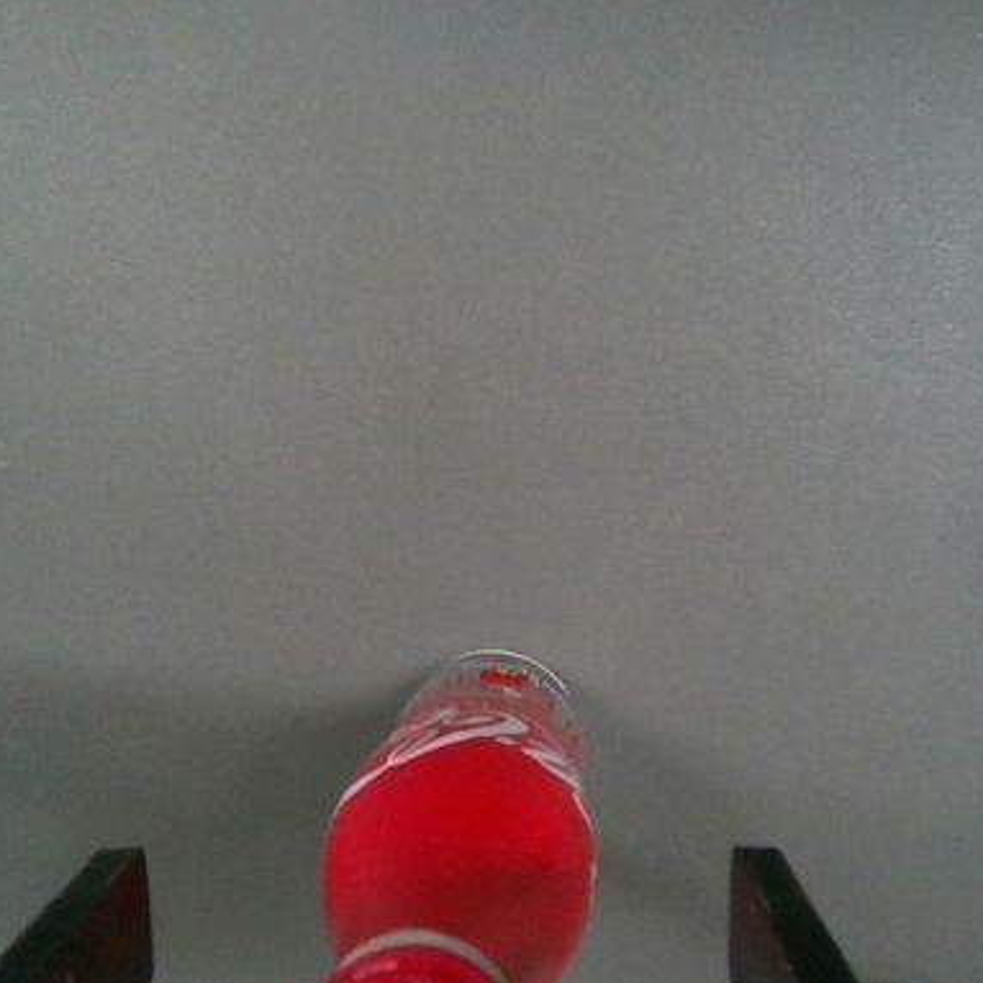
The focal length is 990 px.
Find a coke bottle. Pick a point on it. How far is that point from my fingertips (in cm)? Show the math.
Where the fingertips would meet: at (430, 866), depth ≈ 15.5 cm
Coke bottle: at (460, 840), depth ≈ 16.6 cm
Forward = object depth - fingertip depth = 16.6 - 15.5 = 1.1 cm
Right of the fingertips ≈ 0.4 cm
Down from the fingertips ≈ 0.0 cm
Straight-line distance = sqrt(forward^2 + right^2 + down^2) = sqrt(1.1^2 + 0.4^2 + 0.0^2) = 1.2 cm
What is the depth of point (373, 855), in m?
0.17
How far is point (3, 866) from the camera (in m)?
0.30
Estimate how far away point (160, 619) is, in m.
0.30
